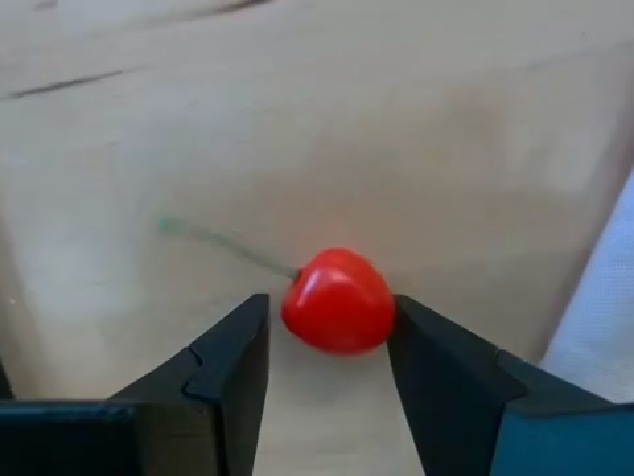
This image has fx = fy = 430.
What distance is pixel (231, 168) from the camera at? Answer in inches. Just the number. 4.1
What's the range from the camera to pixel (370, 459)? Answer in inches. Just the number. 4.9
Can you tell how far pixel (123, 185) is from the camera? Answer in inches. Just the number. 4.2
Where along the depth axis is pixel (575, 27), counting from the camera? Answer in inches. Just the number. 3.7
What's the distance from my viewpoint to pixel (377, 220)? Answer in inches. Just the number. 4.2
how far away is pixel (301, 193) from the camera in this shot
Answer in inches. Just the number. 4.2
